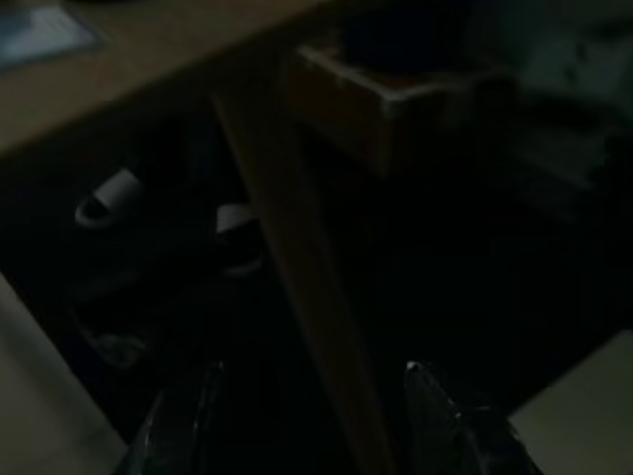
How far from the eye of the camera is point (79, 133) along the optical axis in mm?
330

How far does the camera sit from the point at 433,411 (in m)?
0.097

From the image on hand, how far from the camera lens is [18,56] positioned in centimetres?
37.5

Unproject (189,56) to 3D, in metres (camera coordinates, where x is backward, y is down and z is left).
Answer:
(-0.373, -0.092, 0.066)

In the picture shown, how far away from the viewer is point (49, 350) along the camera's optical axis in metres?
1.162

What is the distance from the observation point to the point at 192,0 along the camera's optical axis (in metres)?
0.436

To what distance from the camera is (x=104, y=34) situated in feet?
1.303

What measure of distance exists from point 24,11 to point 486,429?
1.388ft

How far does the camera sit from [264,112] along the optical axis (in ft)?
1.791

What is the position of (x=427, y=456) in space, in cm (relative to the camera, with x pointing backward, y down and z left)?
(-9.6, 3.0, -1.5)

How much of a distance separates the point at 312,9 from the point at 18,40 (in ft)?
0.544

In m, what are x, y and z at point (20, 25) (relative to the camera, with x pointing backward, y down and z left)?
(-0.408, -0.121, 0.170)

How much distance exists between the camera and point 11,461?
3.217 ft

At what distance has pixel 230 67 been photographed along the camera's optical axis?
1.279 feet

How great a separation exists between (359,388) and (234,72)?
423mm
